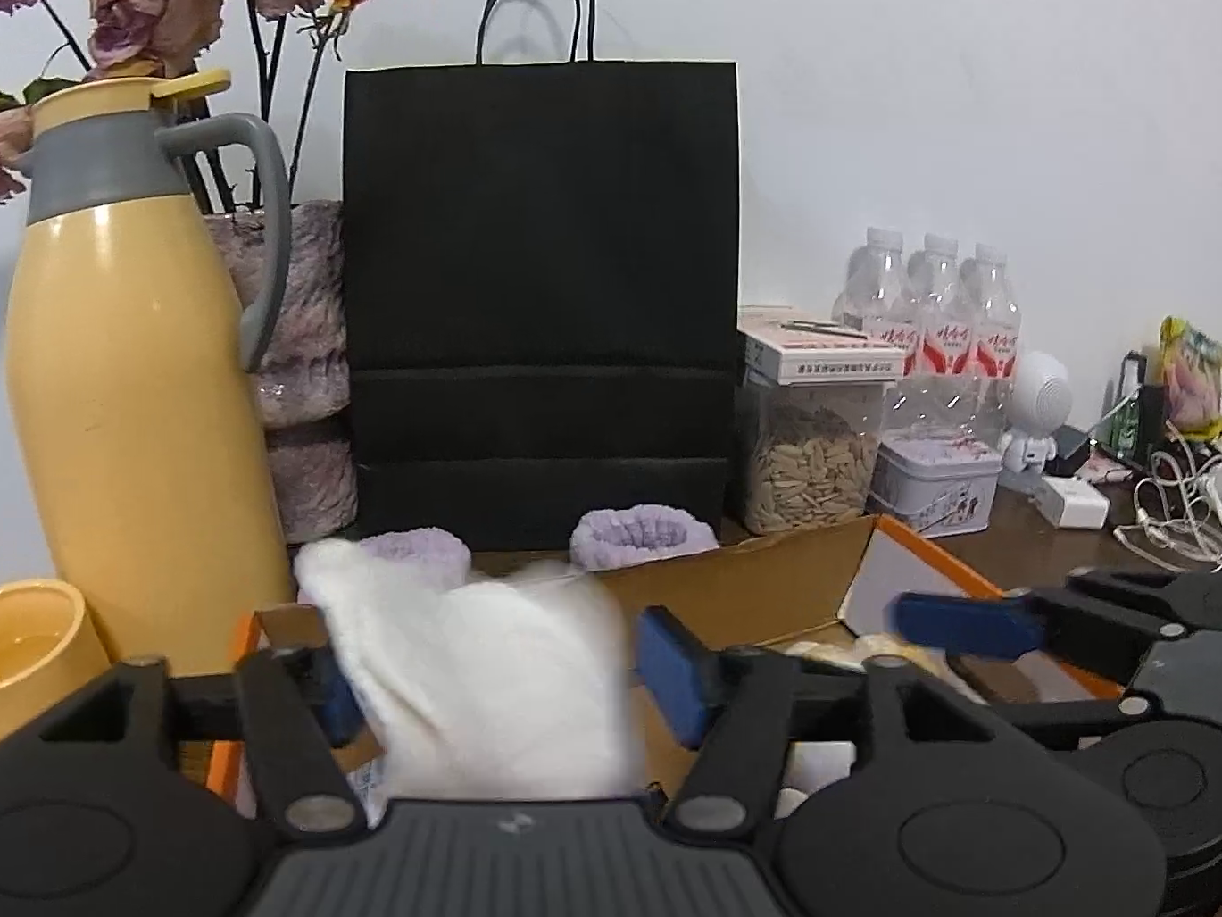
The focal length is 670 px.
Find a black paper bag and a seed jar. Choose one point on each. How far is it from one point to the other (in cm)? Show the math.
Black paper bag: at (544, 284), depth ≈ 40.7 cm
Seed jar: at (810, 445), depth ≈ 43.2 cm
Difference in the image plane ≈ 21.2 cm
Depth difference = 43.2 - 40.7 = 2.5 cm
Total distance = √(difference in the image plane² + depth difference²) = √(21.2² + 2.5²) = 21.3 cm
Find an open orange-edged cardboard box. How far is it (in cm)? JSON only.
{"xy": [739, 589], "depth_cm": 32.0}
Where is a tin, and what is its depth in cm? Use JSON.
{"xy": [931, 487], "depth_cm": 42.5}
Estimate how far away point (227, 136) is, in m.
0.260
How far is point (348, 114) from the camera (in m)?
0.371
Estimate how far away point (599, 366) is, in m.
0.422
